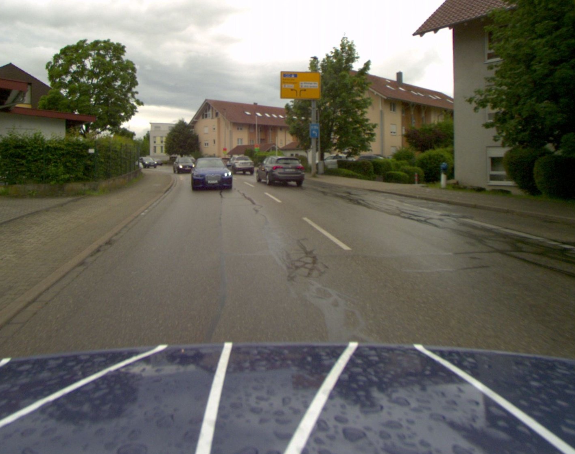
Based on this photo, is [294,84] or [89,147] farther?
[294,84]

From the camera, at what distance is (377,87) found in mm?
44431

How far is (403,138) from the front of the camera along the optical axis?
4842cm

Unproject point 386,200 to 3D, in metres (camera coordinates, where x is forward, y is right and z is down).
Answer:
(14.33, 3.48, -1.07)

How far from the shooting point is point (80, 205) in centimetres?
1090

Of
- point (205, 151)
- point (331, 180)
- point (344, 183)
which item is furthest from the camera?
point (205, 151)

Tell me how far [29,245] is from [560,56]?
1207 centimetres

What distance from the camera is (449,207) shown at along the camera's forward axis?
13.0 metres

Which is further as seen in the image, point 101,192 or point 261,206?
point 101,192

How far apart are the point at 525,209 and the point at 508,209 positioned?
43 cm

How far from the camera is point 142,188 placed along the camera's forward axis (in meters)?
17.0

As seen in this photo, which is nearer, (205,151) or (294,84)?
(294,84)

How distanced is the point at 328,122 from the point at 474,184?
45.0ft

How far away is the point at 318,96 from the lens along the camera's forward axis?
78.7ft

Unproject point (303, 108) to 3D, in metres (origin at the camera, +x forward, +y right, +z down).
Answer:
(27.94, 1.13, -9.12)

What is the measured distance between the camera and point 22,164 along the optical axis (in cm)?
1185

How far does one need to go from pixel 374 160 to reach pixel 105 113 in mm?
22321

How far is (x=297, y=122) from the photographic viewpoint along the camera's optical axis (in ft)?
98.4

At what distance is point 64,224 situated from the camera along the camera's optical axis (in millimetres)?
8192

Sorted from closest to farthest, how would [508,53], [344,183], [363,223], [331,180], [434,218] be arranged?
[363,223] < [434,218] < [508,53] < [344,183] < [331,180]

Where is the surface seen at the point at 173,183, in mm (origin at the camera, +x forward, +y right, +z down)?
(20592, -6630, -2461)

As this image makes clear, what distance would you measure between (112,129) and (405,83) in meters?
48.0

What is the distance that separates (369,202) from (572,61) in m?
6.48
